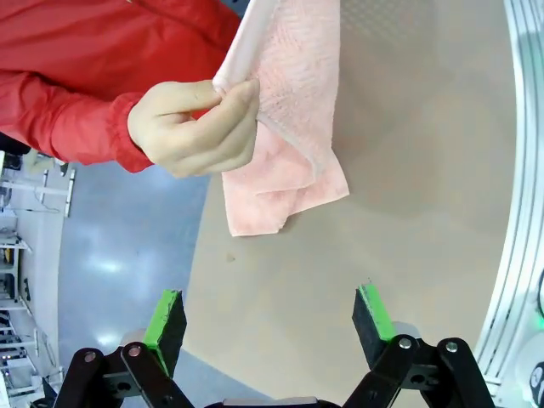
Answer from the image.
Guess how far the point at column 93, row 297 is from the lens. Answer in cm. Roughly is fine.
242 centimetres
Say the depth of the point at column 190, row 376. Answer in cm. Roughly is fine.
179 centimetres
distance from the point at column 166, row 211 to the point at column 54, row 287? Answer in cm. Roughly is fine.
211 centimetres
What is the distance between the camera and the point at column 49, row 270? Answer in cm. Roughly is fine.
292 centimetres
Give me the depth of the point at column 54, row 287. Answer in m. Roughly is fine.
2.83 metres
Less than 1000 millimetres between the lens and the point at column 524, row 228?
Yes
